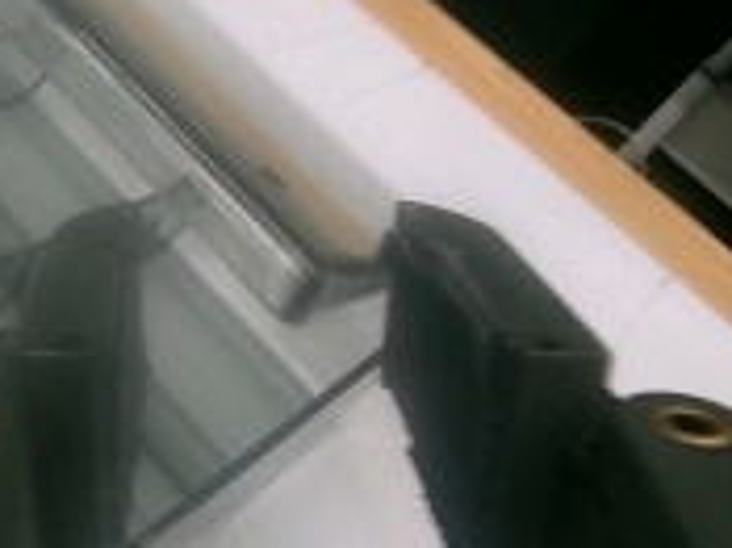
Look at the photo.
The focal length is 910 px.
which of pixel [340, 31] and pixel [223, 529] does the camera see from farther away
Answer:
pixel [340, 31]
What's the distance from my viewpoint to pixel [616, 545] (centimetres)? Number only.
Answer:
7.3
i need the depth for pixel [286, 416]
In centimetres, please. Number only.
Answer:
20.9
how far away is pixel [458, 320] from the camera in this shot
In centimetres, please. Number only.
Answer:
8.7
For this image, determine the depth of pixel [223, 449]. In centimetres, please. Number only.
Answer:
19.3
